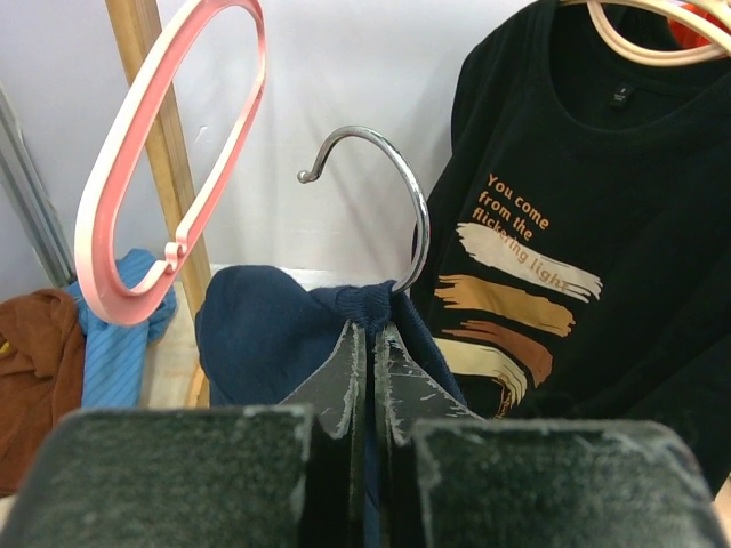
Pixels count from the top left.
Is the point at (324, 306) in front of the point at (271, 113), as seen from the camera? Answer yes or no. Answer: yes
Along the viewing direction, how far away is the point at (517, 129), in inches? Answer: approximately 17.0 inches
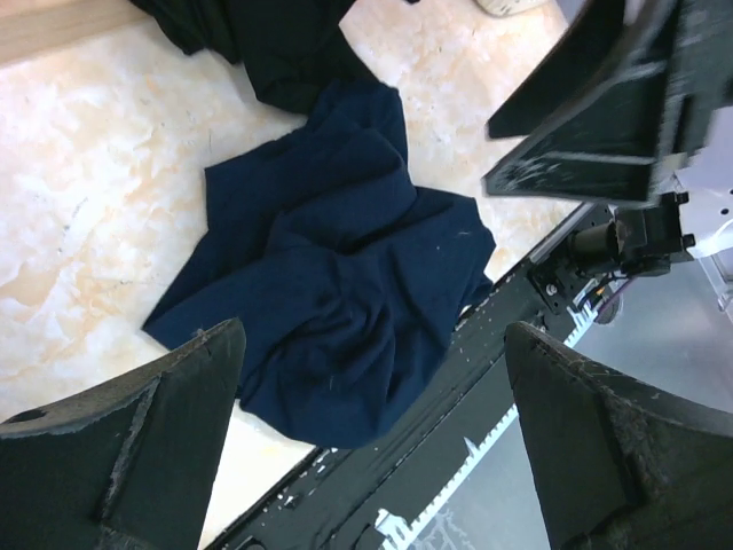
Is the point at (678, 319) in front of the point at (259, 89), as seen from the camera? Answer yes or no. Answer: no
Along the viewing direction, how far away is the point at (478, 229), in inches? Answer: approximately 17.1 inches
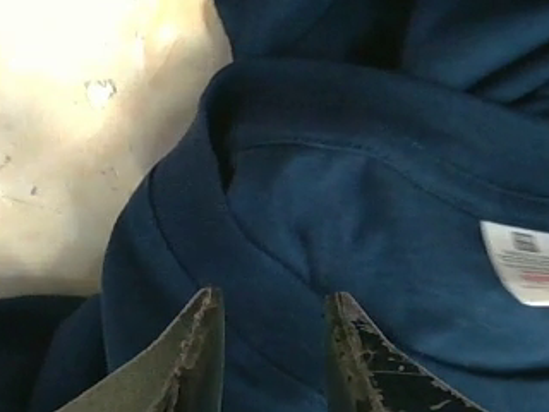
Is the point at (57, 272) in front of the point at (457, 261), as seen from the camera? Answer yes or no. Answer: no
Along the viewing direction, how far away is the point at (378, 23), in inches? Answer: approximately 7.5 inches
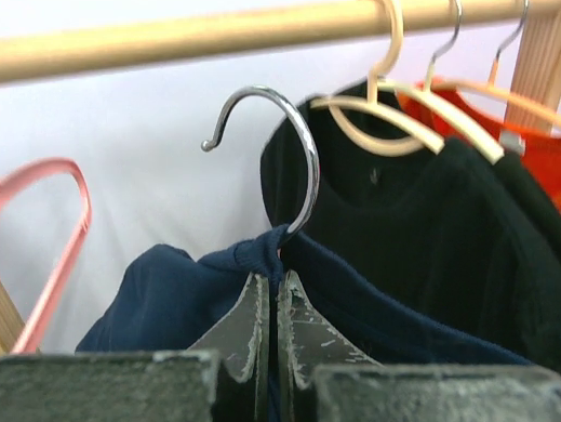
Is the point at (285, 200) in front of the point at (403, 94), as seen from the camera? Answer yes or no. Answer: no
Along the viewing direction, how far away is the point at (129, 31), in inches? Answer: approximately 11.1 inches
